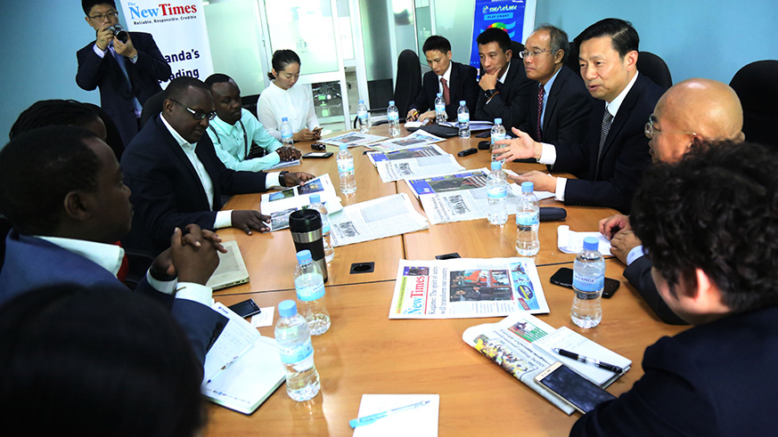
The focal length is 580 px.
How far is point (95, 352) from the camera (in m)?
0.575
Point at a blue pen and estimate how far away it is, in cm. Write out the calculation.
Position in the image: (384, 414)
Endpoints: (348, 424), (429, 400)
Span in the image = sqrt((429 - 348)^2 + (424 - 400)^2) = 84 px
True span: about 14.8 cm
Distance from the camera = focal length * true span / span in the image = 580 * 14.8 / 84 = 102.2 cm
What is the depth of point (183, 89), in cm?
202.3
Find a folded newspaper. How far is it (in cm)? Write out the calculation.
Position in the image: (536, 353)
Endpoints: (465, 332), (622, 373)
Span in the image = sqrt((622 - 465)^2 + (373 - 332)^2) = 162 px
True span: about 32.9 cm
Distance from the camera = focal length * true span / span in the image = 580 * 32.9 / 162 = 117.8 cm
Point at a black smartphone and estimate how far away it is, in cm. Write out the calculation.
Position in the image: (572, 387)
Endpoints: (541, 372), (613, 399)
Span in the image = sqrt((613 - 541)^2 + (399 - 372)^2) = 77 px
True span: about 13.9 cm
Distance from the camera = focal length * true span / span in the image = 580 * 13.9 / 77 = 104.7 cm
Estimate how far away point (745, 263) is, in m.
0.768
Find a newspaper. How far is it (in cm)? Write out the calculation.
Position in the image: (466, 288)
Endpoints: (395, 290), (541, 287)
Span in the image = sqrt((541 - 395)^2 + (290 - 287)^2) = 146 px
True span: about 36.0 cm
Distance from the camera = focal length * true span / span in the image = 580 * 36.0 / 146 = 143.0 cm
